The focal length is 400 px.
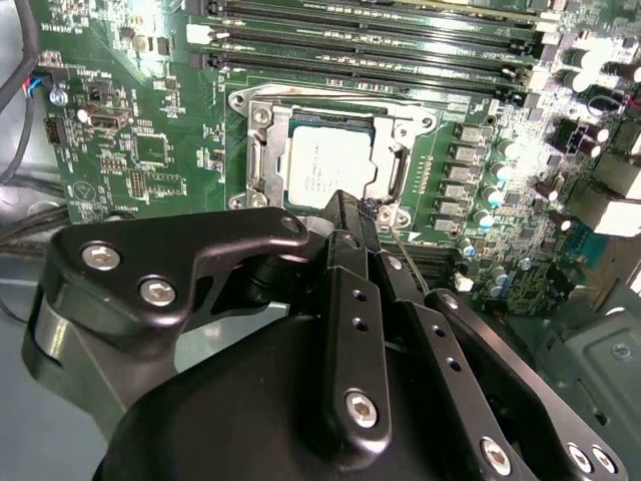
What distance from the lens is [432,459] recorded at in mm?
68

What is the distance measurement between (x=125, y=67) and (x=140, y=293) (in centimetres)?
16.0

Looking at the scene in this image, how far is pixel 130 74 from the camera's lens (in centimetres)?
18.7

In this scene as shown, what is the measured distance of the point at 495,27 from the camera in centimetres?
17.5

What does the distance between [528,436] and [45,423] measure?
18.6 centimetres

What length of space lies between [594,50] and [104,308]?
0.218 meters

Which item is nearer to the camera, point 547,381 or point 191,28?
point 191,28

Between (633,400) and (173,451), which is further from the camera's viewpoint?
(633,400)

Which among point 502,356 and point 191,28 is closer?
point 502,356

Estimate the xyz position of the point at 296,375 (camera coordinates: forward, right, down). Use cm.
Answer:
(7.3, -0.4, 2.5)

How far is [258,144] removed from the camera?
19.9cm

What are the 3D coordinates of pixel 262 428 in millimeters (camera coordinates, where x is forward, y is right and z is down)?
(61, -9, 29)

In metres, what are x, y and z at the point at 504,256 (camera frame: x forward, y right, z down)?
(0.241, 0.113, 0.011)

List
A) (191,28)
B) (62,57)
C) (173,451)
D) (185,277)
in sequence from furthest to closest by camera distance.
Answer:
1. (62,57)
2. (191,28)
3. (185,277)
4. (173,451)

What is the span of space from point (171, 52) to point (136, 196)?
0.081 m

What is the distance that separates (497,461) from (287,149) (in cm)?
16.3

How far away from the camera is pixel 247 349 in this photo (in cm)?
7.4

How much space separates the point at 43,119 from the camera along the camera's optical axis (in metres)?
0.211

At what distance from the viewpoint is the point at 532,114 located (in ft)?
0.645

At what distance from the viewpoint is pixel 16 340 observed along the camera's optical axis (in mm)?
204

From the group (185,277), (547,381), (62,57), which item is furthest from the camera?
(547,381)

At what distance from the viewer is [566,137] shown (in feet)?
0.641

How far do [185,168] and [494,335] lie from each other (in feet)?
0.557
